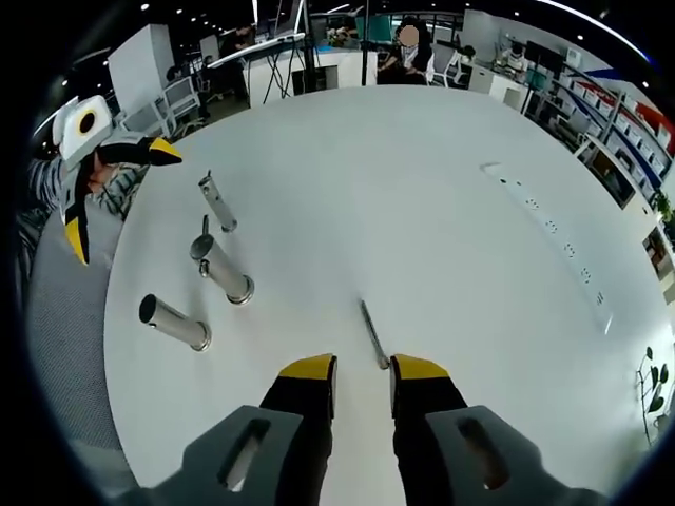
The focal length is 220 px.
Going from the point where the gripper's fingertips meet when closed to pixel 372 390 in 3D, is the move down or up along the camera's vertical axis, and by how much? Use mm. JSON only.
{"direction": "down", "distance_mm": 28}

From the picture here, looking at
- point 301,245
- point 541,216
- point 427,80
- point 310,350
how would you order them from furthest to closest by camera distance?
point 427,80 → point 541,216 → point 301,245 → point 310,350

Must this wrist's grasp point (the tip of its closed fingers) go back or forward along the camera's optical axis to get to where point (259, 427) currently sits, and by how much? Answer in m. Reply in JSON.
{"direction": "back", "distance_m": 0.076}

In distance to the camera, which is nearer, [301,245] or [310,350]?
[310,350]

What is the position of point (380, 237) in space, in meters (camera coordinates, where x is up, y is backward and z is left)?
(0.018, -0.200, -0.026)

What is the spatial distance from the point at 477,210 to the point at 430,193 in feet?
0.190

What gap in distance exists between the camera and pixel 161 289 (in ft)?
0.556

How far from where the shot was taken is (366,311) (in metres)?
0.161

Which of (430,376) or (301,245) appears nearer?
(430,376)

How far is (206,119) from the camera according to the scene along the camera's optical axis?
8.044 feet

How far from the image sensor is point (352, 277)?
7.01 inches

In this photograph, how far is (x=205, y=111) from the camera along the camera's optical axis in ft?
7.970

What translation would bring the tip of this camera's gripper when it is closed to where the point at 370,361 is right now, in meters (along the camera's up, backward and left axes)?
(-0.010, -0.017, -0.009)

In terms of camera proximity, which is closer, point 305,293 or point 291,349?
point 291,349

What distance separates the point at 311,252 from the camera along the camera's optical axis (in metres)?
0.192

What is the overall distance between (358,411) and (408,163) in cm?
27.4

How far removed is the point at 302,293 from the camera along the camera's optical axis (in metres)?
0.171

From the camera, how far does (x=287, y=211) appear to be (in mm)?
219

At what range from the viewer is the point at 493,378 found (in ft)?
0.419

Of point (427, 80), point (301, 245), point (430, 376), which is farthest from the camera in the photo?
point (427, 80)

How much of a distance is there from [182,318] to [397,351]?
15.7 cm

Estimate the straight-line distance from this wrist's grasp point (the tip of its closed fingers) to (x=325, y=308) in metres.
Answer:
0.051

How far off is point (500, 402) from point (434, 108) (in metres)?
0.550

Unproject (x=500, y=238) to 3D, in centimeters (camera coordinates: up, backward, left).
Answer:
(2.0, -19.9, -15.9)

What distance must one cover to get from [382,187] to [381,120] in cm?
19.9

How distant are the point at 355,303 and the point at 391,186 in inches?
5.61

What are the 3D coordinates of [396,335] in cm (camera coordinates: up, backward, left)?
(-5.6, -15.2, -3.2)
